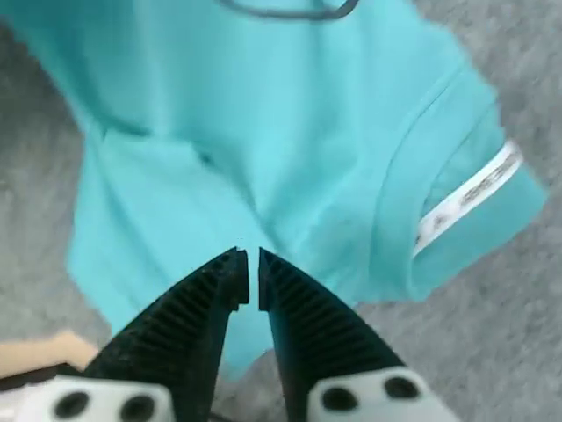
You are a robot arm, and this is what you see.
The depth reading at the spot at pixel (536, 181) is 190 mm.
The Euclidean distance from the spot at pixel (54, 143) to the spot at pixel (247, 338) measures 128 mm.
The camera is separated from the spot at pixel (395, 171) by 182 mm.
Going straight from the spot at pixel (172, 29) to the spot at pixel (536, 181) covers 178 mm.
